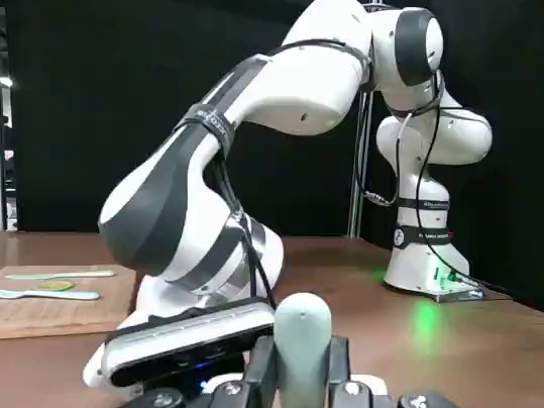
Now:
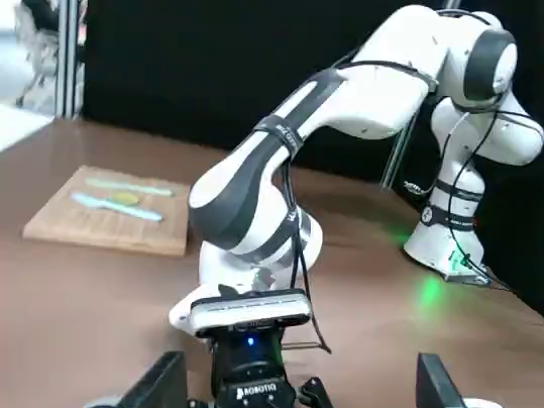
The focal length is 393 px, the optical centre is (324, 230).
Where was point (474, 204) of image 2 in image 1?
[444, 213]
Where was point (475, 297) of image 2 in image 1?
[475, 311]
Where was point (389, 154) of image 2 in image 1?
[349, 204]
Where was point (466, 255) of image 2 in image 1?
[452, 268]
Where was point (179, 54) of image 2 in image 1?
[114, 144]
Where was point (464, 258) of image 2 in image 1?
[451, 272]
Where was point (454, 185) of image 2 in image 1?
[417, 197]
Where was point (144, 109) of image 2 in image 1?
[85, 206]
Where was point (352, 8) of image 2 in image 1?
hidden
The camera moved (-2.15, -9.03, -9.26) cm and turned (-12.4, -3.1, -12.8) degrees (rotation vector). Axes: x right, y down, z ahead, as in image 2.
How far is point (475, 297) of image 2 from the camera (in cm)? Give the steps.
In image 1: (475, 311)
Lens distortion: small
Without the rotation = (475, 311) rotated by (12.4, 3.1, 12.8) degrees = (483, 260)
Parallax in y = 260 - 297 = -37 px
Pixels from centre = 260 - 230 = 30 px
Depth = (focal length * move down - pixels from centre * move ahead) / parallax = (393 * (-9.03) - 30 * (-9.26)) / (-37) = (-3548.79 - (-277.8)) / (-37) = -3270.99 / (-37) = 88.4 cm
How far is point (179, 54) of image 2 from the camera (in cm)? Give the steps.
In image 1: (114, 144)
Lens distortion: small
Without the rotation = (114, 144) rotated by (12.4, 3.1, 12.8) degrees = (159, 7)
Parallax in y = 7 - 54 = -47 px
Pixels from centre = 7 - 230 = -223 px
Depth = (focal length * move down - pixels from centre * move ahead) / parallax = (393 * (-9.03) - (-223) * (-9.26)) / (-47) = (-3548.79 - 2064.98) / (-47) = -5613.77 / (-47) = 119.4 cm
